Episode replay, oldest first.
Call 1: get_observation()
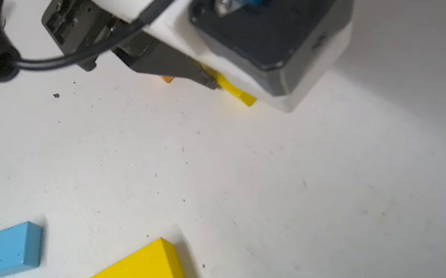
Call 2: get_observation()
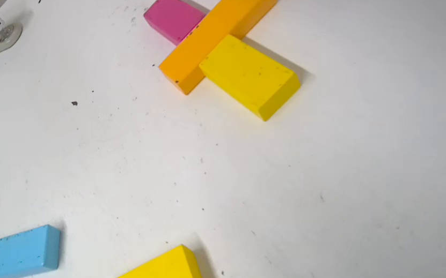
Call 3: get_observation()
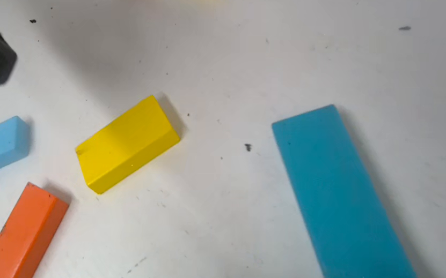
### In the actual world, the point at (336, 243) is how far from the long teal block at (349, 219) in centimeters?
roughly 1.1 cm

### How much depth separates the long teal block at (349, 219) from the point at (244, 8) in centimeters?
roughly 8.1 cm

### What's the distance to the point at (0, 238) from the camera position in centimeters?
roughly 19.6 cm

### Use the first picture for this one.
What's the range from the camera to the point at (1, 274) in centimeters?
roughly 23.1 cm

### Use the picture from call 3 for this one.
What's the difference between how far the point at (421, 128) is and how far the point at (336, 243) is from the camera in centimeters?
roughly 2.8 cm

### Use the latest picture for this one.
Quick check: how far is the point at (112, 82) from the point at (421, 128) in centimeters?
roughly 17.6 cm

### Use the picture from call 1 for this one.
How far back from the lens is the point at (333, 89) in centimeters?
roughly 21.2 cm

